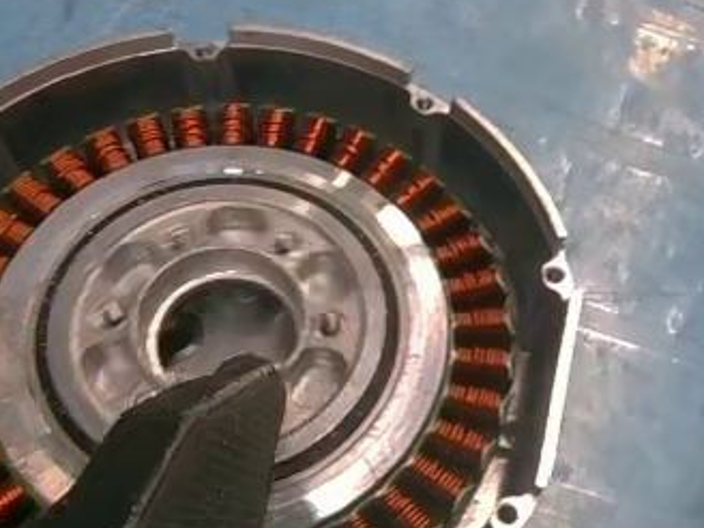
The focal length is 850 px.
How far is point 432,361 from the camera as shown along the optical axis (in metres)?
0.11

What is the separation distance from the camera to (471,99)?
0.556ft

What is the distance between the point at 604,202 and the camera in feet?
0.51

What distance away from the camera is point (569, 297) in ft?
0.38

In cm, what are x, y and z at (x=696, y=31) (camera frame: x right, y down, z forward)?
(7.4, -5.1, 17.8)

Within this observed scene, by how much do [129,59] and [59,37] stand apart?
0.05 meters

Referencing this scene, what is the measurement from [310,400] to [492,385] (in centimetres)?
2.5

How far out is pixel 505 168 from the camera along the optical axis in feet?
0.41

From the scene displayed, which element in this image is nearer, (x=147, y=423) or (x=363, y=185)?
(x=147, y=423)

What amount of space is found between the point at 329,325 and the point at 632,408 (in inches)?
2.12

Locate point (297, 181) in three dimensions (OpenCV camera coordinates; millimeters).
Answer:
(-7, -12, 127)

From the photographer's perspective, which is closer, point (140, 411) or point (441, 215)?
point (140, 411)

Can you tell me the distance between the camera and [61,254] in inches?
4.75

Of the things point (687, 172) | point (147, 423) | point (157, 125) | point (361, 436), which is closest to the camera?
point (147, 423)

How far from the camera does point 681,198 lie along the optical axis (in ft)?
0.51

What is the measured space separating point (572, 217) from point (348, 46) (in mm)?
53

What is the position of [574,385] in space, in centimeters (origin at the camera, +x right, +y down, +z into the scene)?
(3.7, 2.0, 13.6)

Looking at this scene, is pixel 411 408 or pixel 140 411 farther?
pixel 411 408

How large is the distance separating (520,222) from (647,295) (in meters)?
0.04

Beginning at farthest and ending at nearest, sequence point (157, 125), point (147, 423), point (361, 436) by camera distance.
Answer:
1. point (157, 125)
2. point (361, 436)
3. point (147, 423)

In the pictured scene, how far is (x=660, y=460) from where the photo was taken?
0.421 feet

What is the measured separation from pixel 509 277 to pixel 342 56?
0.135 ft

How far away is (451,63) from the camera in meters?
0.17
